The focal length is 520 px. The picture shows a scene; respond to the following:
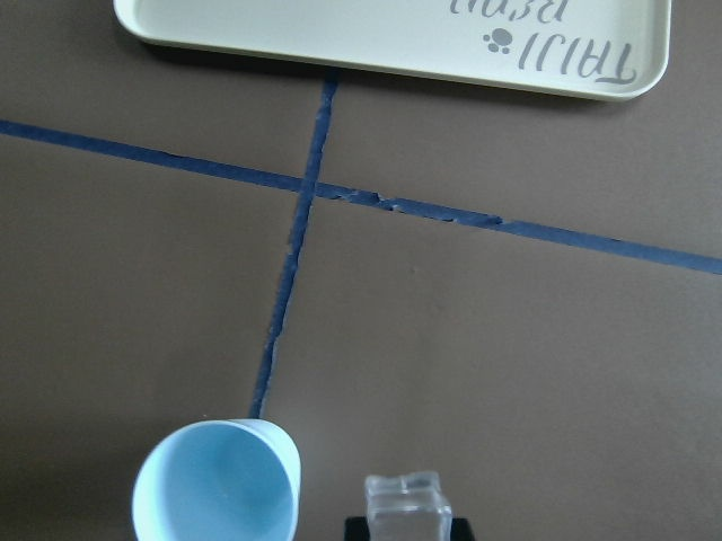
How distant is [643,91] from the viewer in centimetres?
34.0

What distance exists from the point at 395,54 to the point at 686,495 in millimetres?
336

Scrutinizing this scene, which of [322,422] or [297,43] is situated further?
[297,43]

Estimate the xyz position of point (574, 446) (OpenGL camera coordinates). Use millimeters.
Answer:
(130, -109, -320)

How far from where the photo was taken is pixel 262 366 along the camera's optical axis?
13.14 inches

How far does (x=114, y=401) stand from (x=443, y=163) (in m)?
0.264

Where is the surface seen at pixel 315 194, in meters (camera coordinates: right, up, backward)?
(-0.032, 0.050, -0.350)

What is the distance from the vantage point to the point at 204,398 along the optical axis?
332mm

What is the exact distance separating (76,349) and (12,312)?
0.051 m

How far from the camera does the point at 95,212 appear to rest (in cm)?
35.3

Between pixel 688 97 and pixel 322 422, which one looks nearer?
pixel 322 422

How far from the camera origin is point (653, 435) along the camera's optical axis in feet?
1.046

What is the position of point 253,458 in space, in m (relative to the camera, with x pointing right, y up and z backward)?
(-0.067, -0.116, -0.319)

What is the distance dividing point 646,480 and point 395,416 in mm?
156

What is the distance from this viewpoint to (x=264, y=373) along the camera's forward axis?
0.333 metres

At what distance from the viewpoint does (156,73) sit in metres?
0.367

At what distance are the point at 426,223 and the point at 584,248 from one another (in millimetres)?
103

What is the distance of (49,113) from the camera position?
14.40 inches

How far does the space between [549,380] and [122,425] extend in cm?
27.1

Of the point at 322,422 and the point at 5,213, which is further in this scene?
the point at 5,213

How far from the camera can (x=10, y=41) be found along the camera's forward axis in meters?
0.376
